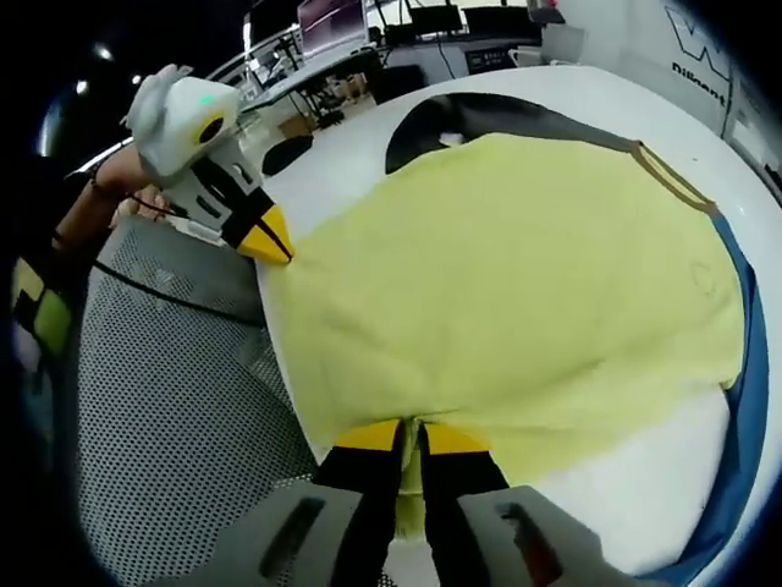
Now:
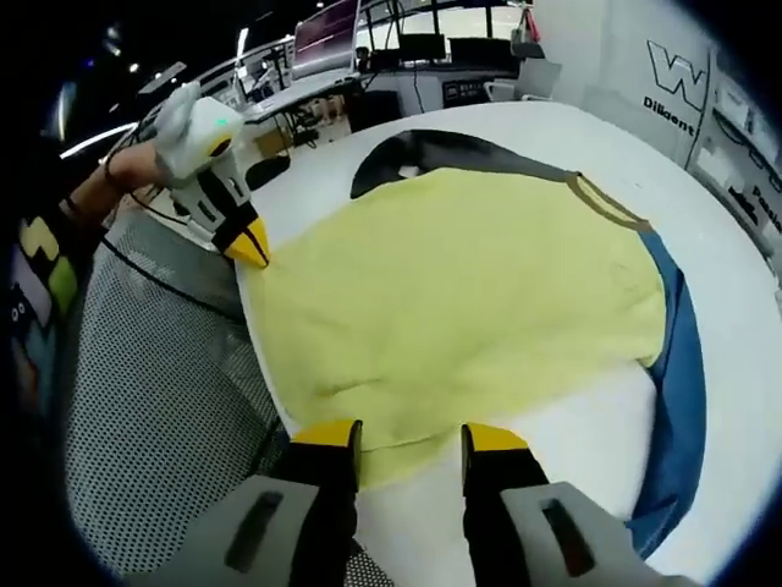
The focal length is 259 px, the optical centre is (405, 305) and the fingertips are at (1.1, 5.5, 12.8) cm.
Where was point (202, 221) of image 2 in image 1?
[204, 220]
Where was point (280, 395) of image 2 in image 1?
[308, 427]
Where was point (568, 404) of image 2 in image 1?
[647, 441]
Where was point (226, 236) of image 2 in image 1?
[236, 233]
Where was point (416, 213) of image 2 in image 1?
[467, 188]
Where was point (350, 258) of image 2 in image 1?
[391, 248]
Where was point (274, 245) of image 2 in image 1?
[299, 234]
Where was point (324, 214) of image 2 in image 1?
[356, 194]
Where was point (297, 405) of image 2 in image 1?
[330, 437]
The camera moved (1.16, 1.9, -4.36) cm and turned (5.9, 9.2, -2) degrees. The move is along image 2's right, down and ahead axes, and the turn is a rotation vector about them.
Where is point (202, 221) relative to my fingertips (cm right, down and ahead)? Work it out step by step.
Match in image 1: (204, 220)
Lens distortion: too large to triangulate
Estimated depth ~ 16.9 cm
Right of the camera ~ -18.3 cm
Down from the camera ~ -7.5 cm
Offset = (right, down, depth) - fingertips = (-18.3, -7.5, 16.9) - (1.1, 5.5, 12.8) = (-19.4, -13.0, 4.1) cm
Between the fingers? no
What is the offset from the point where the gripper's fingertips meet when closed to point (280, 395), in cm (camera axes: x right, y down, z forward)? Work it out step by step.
Match in image 1: (308, 427)
Lens distortion: significant, but it mostly cancels in the depth
Without the rotation = (308, 427) rotated by (-5.9, -9.2, 2) degrees = (244, 469)
Shift in y = 469 - 395 = 74 px
Pixels from centre = 469 - 305 = 164 px
Depth = (focal length * move down - pixels from centre * move ahead) / shift = (259 * 1.9 - 164 * (-4.36)) / 74 = (492.1 - (-715.04)) / 74 = 1207.14 / 74 = 16.3 cm
Right of the camera ~ -9.0 cm
Down from the camera ~ 6.5 cm
Offset = (right, down, depth) - fingertips = (-9.0, 6.5, 16.3) - (1.1, 5.5, 12.8) = (-10.1, 1.0, 3.5) cm
Between the fingers? no
